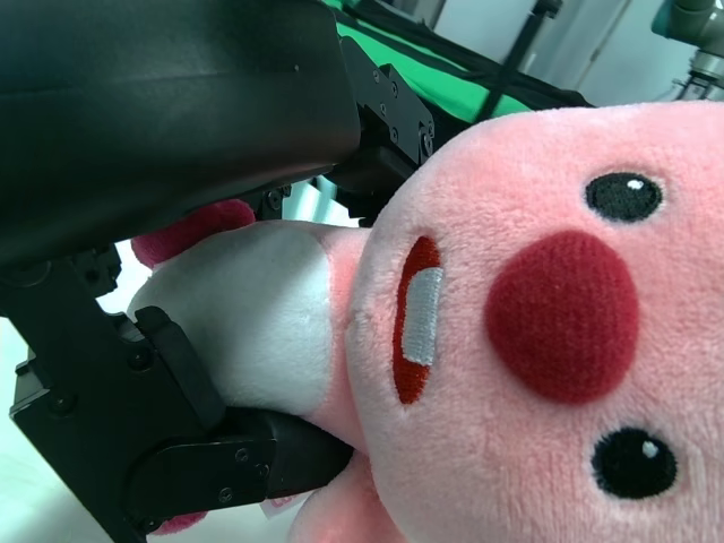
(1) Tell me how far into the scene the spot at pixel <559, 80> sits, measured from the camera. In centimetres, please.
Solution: approximately 164 cm
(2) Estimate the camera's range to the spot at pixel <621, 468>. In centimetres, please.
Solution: approximately 6 cm
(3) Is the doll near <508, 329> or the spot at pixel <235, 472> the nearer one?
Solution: the doll near <508, 329>
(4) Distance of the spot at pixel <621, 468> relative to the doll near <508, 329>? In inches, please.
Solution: approximately 1 in
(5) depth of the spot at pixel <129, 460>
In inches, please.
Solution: approximately 3 in
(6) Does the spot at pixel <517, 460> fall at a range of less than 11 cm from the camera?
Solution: yes
